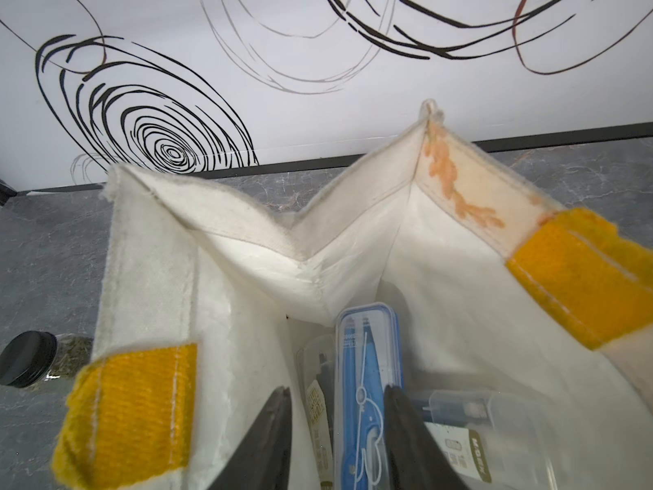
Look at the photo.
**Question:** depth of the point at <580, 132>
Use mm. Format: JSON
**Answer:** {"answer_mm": 338}

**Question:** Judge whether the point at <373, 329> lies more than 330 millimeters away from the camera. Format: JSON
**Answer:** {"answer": false}

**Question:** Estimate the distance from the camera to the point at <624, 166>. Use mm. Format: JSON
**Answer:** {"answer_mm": 290}

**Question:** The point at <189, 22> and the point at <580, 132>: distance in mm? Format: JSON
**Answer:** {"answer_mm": 490}

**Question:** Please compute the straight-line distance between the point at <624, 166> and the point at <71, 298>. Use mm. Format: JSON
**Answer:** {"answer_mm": 722}

